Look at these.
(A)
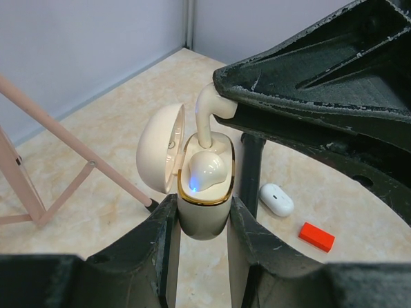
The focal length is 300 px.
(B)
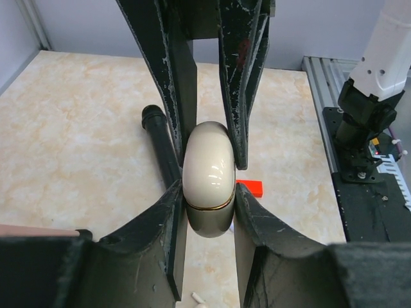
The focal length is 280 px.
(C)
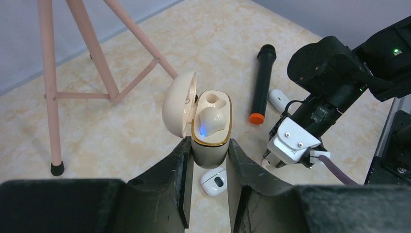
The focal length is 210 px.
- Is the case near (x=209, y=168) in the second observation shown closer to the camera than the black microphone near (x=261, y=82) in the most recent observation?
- yes
